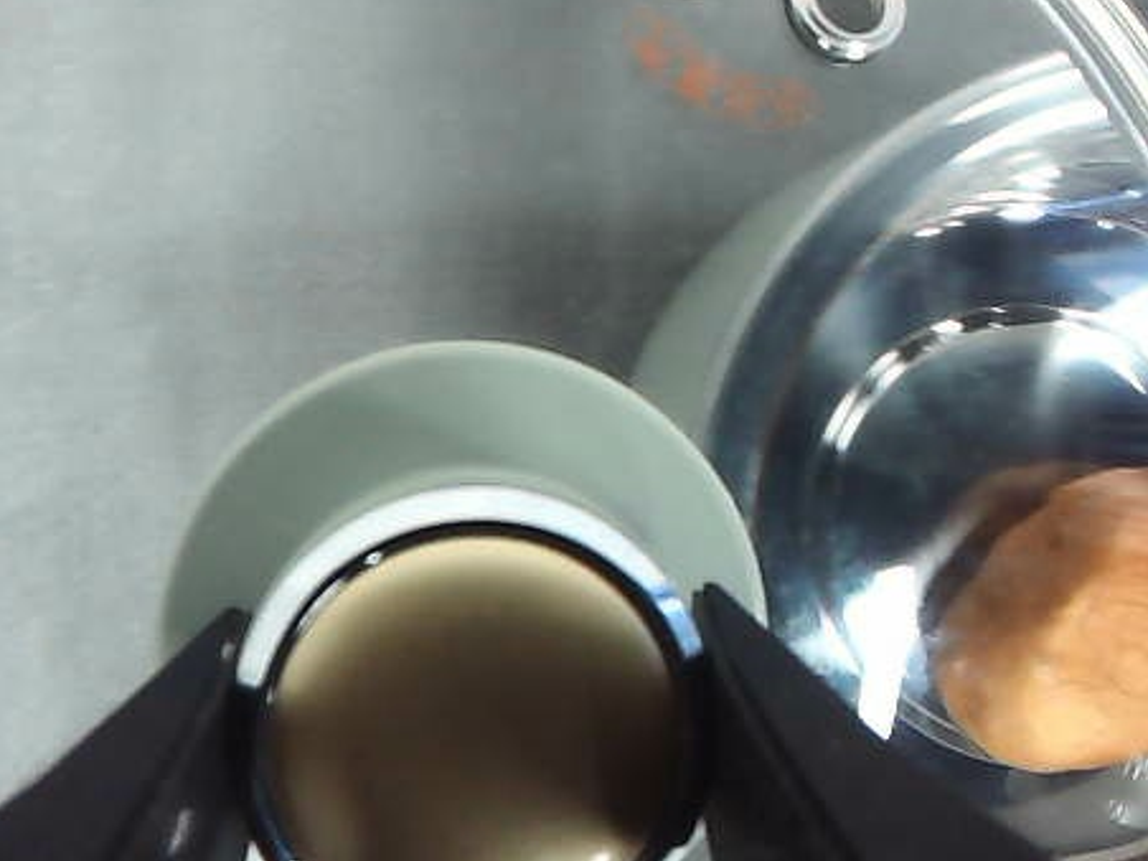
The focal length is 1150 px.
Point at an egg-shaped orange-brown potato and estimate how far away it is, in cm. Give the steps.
Position in the image: (1088, 615)
Edges: (1080, 478), (1080, 768)
Apparent size = 768 − 478 = 290 px
Real size ≈ 7.4 cm
Distance from the camera = focal length × real size / apparent size = 1150 × 7.4 / 290 = 29.3 cm
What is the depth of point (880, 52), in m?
0.40
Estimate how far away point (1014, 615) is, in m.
0.30
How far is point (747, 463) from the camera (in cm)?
27.7
